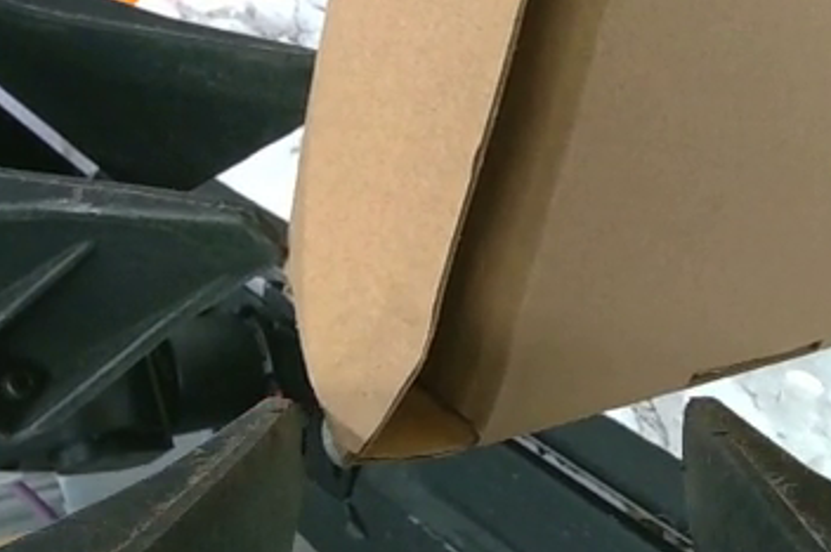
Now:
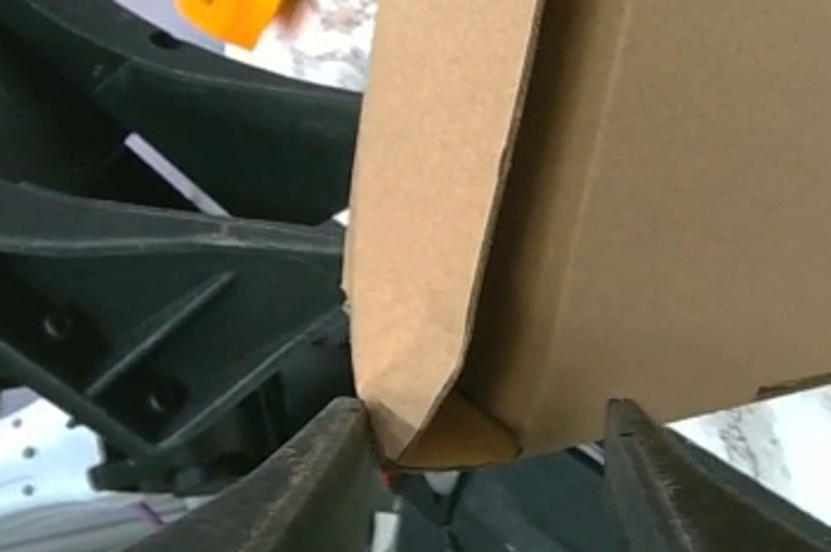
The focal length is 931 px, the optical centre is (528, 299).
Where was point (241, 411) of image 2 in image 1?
[125, 387]
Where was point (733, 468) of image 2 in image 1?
[643, 439]
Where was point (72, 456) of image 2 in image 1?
out of view
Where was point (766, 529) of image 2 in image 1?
on the gripper
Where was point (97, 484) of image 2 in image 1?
out of view
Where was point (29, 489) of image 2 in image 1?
out of view
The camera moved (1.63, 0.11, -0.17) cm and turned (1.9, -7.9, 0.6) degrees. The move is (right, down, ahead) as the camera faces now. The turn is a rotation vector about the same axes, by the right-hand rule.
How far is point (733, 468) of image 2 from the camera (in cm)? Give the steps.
In image 1: (643, 439)
Lens distortion: small
With the camera's turn undone = (643, 439) rotated by (-1.9, 7.9, -0.6) degrees = (779, 473)
Shift in x = 779 − 733 = 46 px
Pixels from centre = 779 − 528 = 251 px
Depth = (focal length × move right − pixels from centre × move ahead) ÷ shift = (931 × 1.63 − 251 × (-0.17)) ÷ 46 = (1517.53 − (-42.67)) ÷ 46 = 1560.2 ÷ 46 = 33.9 cm
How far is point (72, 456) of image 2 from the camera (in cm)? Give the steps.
In image 1: out of view, so can't triangulate
Estimated depth ≈ 44.4 cm
